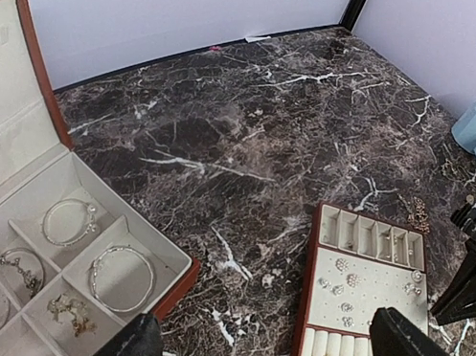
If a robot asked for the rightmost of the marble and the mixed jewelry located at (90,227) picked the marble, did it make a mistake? no
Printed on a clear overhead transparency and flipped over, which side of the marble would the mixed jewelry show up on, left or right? right
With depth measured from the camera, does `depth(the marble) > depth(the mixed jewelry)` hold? yes
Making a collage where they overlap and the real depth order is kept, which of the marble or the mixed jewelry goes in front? the mixed jewelry
